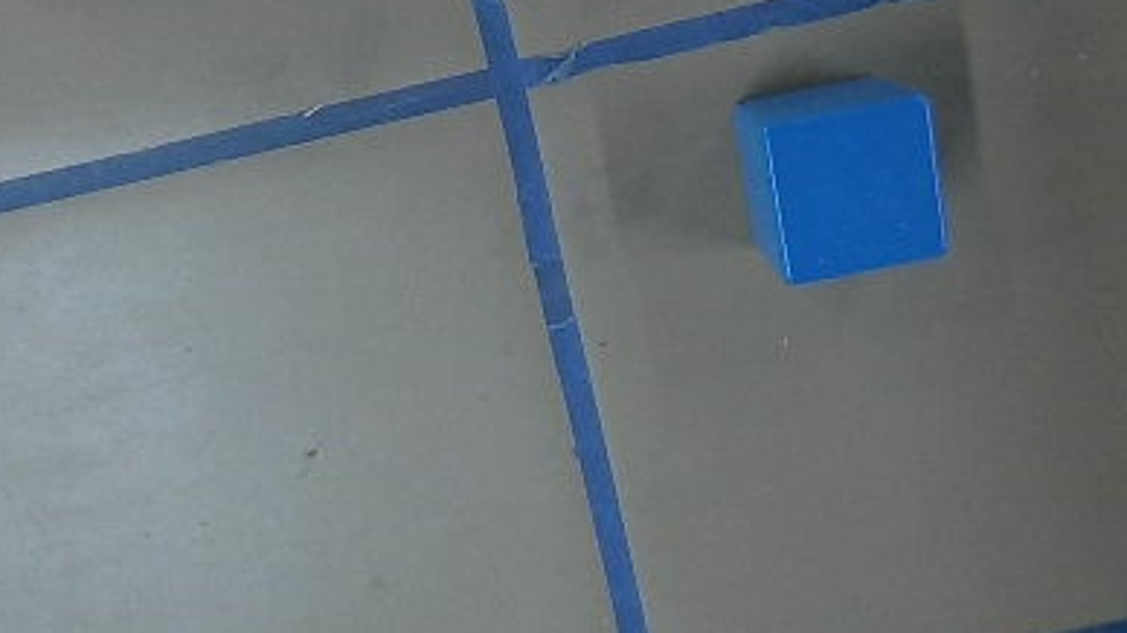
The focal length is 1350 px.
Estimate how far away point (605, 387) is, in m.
0.46
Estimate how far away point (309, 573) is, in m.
0.47
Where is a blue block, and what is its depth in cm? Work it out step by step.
Location: (837, 155)
Edge pixels: (747, 195), (936, 164)
Size in pixels = sqrt((936 - 747)**2 + (195 - 164)**2) = 192 px
Actual size ~ 5.7 cm
Distance = focal length * actual size / size in pixels = 1350 * 5.7 / 192 = 40.1 cm
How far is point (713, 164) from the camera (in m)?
0.44
